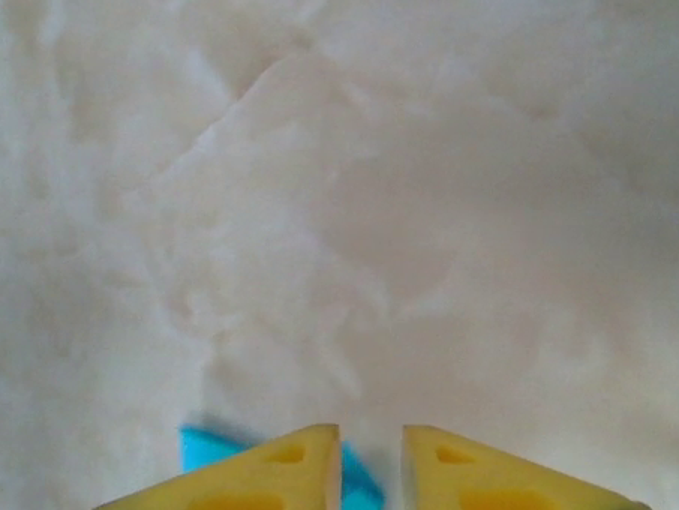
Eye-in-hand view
> Does the camera see pixel (116, 150) from a shorter distance than pixel (339, 56)? (yes/no)
No
> camera to pixel (357, 2) distance pls
Use cm. Answer in a sentence.
Its depth is about 14.3 cm.
> Nearer to camera: pixel (510, 467), or pixel (370, 350)? Answer in a sentence.
The closer one is pixel (510, 467).
> Using depth, how far is pixel (357, 2) from pixel (116, 150) in cm? Tell me briefly.
Roughly 11.2 cm in a straight line.
> Determine the distance from pixel (263, 152) to pixel (339, 56). Use cm. Tell me briefly.
About 3.7 cm.
> Check if pixel (444, 131) is closer to camera than pixel (263, 152). (yes/no)
Yes
